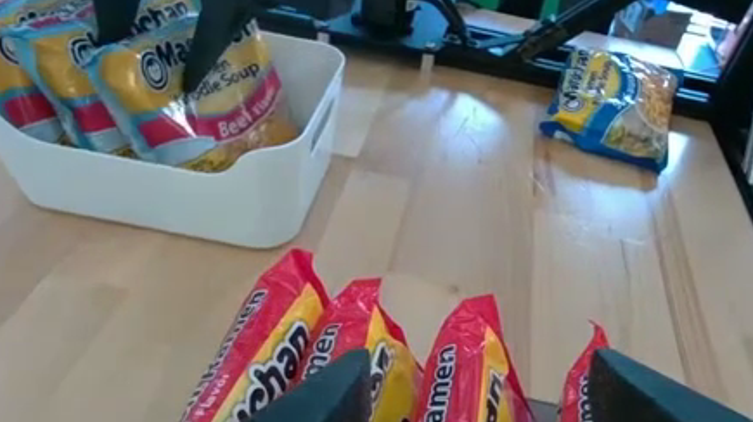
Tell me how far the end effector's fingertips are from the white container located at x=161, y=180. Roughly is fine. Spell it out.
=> two hundred eighty-three millimetres
